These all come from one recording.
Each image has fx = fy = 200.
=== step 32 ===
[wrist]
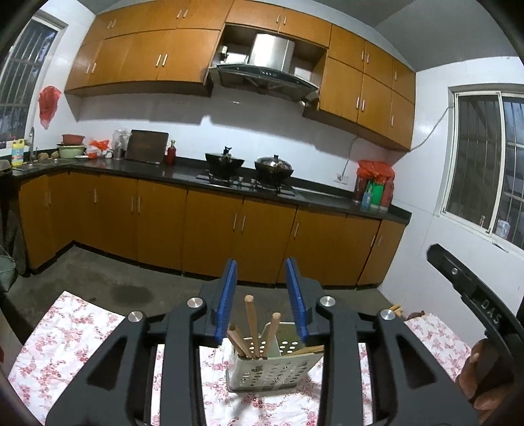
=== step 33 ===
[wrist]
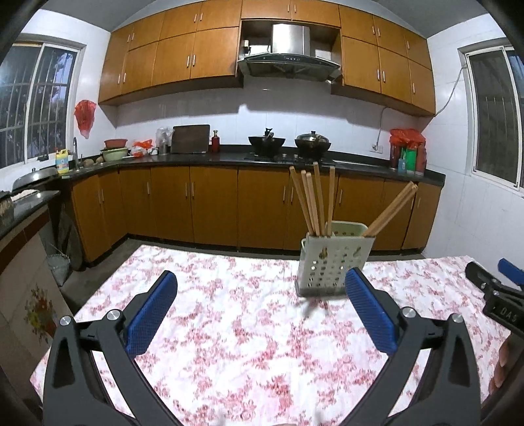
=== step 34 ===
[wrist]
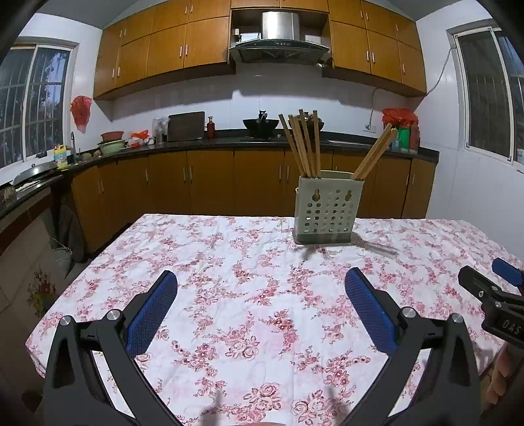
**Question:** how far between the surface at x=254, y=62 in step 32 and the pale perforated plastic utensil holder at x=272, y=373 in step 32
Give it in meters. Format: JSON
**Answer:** {"answer_m": 1.84}

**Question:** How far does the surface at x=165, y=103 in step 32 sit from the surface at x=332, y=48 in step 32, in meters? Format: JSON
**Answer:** {"answer_m": 1.63}

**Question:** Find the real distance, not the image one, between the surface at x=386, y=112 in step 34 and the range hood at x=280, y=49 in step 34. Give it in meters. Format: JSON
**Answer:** {"answer_m": 1.33}

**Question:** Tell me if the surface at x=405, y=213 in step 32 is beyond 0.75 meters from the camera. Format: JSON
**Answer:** {"answer": true}

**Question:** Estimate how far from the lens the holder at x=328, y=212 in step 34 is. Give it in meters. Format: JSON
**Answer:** {"answer_m": 0.40}

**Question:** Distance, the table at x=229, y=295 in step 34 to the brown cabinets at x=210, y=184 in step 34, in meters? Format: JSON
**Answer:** {"answer_m": 1.40}

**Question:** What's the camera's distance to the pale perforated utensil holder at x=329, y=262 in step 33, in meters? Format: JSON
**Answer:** {"answer_m": 0.35}

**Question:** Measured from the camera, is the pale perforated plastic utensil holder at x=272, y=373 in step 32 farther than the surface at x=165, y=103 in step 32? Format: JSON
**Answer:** {"answer": false}

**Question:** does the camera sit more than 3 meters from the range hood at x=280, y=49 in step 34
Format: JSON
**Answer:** {"answer": false}

